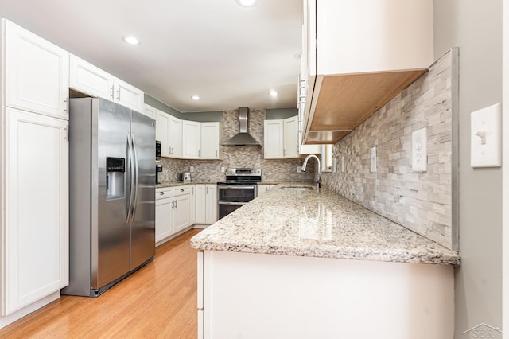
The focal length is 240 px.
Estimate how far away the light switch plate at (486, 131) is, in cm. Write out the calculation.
Endpoints: (486, 107), (486, 167)
Physical size ≈ 11.5 cm
Apparent size = 167 − 107 = 60 px
Distance = focal length × physical size / apparent size = 240 × 11.5 / 60 = 46.0 cm
